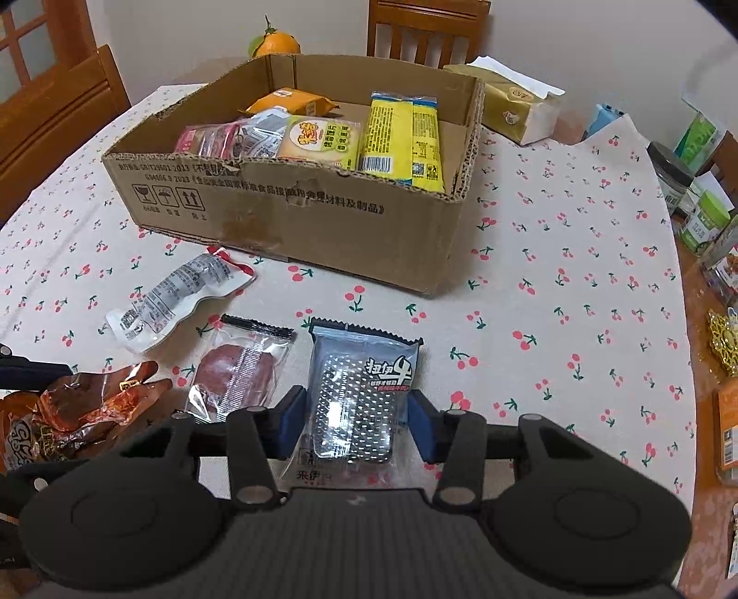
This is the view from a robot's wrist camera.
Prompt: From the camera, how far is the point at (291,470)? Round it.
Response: 15 centimeters.

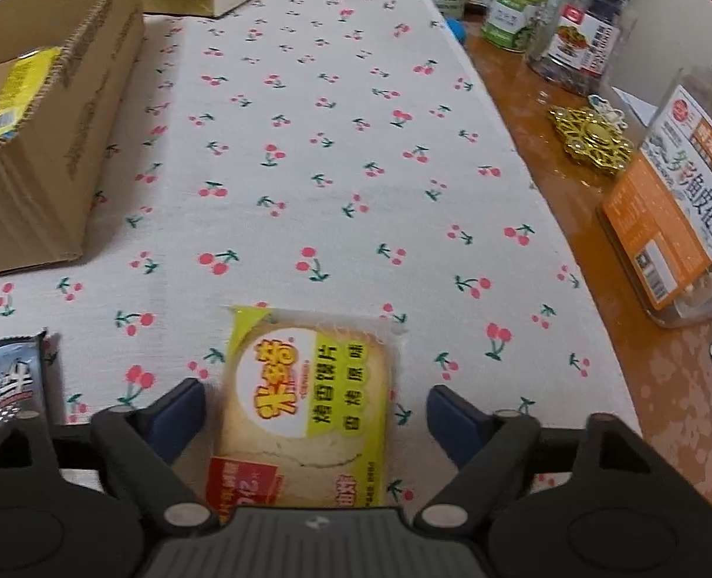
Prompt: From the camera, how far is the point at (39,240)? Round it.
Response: 15 centimeters.

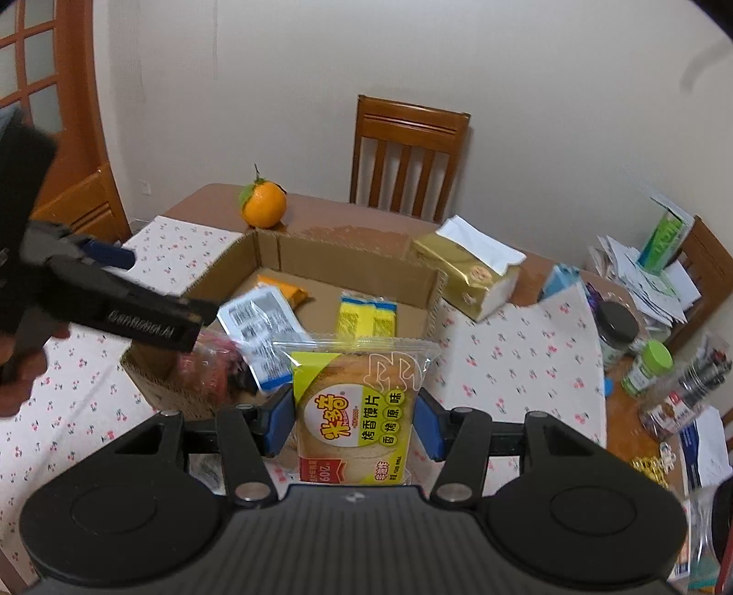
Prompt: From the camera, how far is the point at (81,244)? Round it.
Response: 19 centimeters.

